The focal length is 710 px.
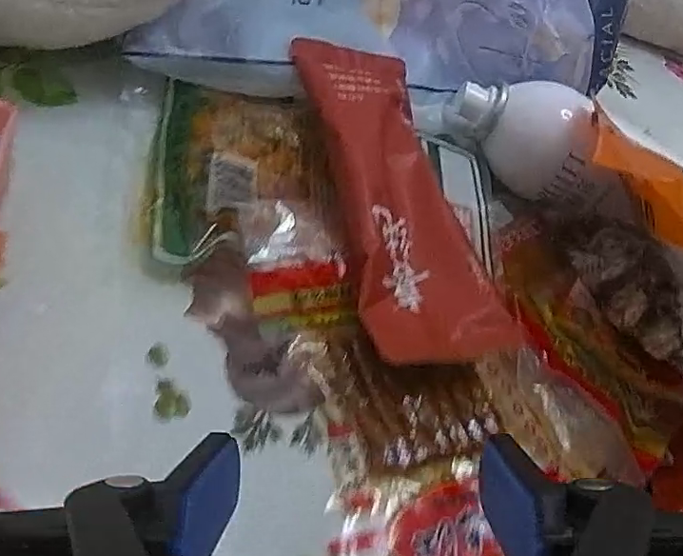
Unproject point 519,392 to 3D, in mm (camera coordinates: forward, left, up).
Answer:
(267, -69, -44)

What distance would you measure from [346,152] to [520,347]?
10.0cm

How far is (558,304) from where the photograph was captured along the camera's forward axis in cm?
29.3

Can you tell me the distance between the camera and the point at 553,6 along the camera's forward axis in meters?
0.328

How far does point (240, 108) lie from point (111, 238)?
0.256ft

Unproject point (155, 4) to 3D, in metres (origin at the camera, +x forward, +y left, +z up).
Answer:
(0.253, 0.072, 0.105)

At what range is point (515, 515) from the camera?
116mm

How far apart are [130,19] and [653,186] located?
202 mm

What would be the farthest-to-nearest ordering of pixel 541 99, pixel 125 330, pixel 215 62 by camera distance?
pixel 541 99, pixel 215 62, pixel 125 330

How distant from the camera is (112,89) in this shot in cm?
27.7

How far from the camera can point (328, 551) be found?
20.7cm

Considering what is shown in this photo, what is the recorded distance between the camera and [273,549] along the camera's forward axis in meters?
0.201

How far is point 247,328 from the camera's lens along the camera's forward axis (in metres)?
0.243

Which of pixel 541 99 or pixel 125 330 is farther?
pixel 541 99

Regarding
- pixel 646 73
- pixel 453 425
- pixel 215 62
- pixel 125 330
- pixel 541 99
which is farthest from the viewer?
pixel 646 73

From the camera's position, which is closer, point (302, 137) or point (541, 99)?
point (302, 137)

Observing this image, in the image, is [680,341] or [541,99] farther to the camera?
[541,99]

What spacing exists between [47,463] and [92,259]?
0.243 ft

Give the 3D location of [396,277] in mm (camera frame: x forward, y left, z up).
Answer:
(253, -19, 0)

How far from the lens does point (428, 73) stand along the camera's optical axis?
0.335 m

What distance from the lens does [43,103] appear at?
26.0 cm

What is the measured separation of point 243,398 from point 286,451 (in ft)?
0.073

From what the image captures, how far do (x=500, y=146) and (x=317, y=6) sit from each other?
0.105 metres
